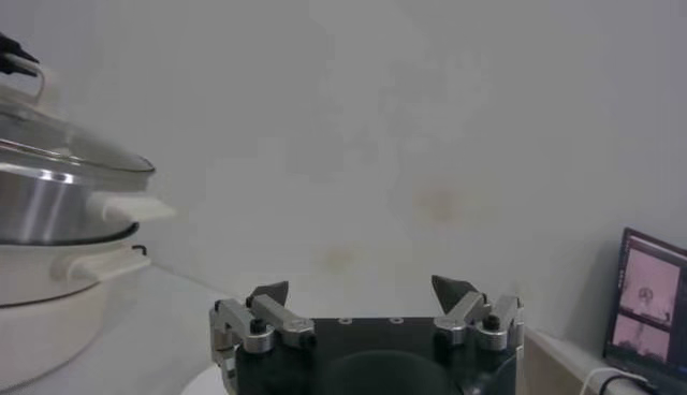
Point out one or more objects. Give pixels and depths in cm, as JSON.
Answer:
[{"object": "steamer", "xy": [43, 210], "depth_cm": 28.6}]

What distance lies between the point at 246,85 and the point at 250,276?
0.38 metres

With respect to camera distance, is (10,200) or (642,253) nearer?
(10,200)

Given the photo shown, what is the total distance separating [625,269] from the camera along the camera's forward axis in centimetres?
67.6

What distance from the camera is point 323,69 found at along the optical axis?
0.69 meters

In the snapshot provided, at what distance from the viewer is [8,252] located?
0.900 feet

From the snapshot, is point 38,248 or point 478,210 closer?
point 38,248

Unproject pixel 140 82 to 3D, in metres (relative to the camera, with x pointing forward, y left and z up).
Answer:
(0.697, 0.409, 0.236)

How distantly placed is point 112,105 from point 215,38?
0.799 feet

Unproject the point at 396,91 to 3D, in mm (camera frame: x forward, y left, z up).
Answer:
(696, -96, 215)

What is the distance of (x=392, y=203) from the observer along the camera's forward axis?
0.71 meters

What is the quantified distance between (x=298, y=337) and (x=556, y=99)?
75.3 cm

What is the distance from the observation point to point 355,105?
69.7 centimetres

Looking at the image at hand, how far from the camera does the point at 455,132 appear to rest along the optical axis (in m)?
0.70

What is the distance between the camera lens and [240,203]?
0.70 metres

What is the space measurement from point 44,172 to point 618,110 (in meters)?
0.91

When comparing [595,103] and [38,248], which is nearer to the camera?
[38,248]

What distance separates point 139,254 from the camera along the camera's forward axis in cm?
38.1
